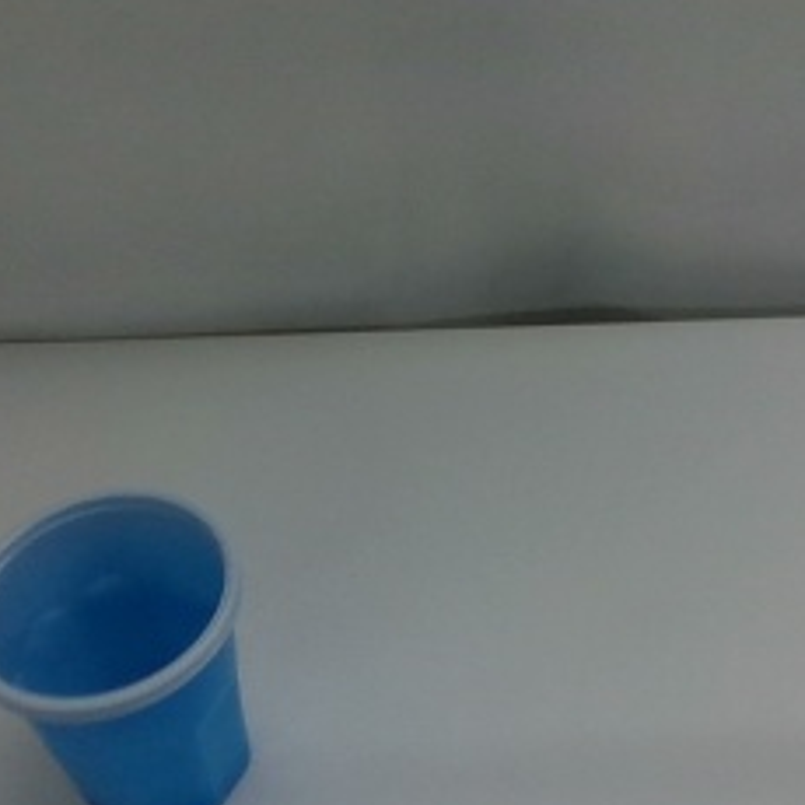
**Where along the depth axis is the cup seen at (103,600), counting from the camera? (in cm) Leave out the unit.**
44.4

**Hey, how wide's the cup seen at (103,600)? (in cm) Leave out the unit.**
6.5

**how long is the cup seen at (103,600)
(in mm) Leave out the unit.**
93

